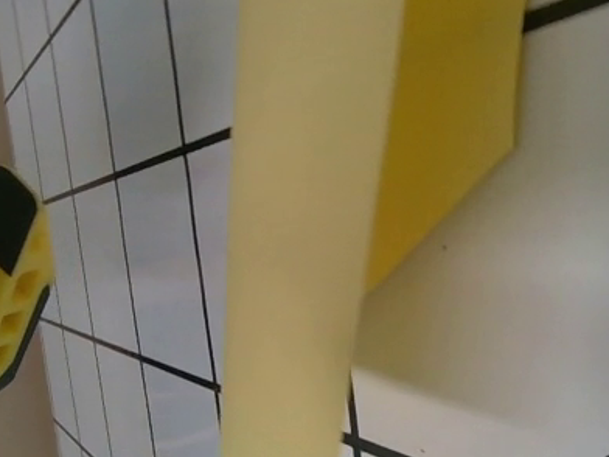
Which is the closer of the two, point column 525, row 240 or point column 229, row 115? Tell me briefly. Point column 525, row 240 is closer.
So how far away from us is point column 552, row 11 in this picture in cm? Tell me briefly. Roughly 11.0 cm from the viewpoint.
Which one is closer to the lens, point column 455, row 84 or point column 24, row 389, in this image? Tell me briefly. Point column 455, row 84 is nearer the lens.
Distance between point column 525, row 240 and point column 24, row 389 please
Measure in cm. Tell me briefly. I'd say 60.8 cm.
How much more distant from the viewpoint is point column 205, row 153 than point column 406, row 129 in cm? Tell me briefly. Point column 205, row 153 sits 11.0 cm further back.
Report the point-to-point distance between point column 205, row 153 and point column 406, row 129. Measure in cm. Tell me briefly. Around 12.5 cm.
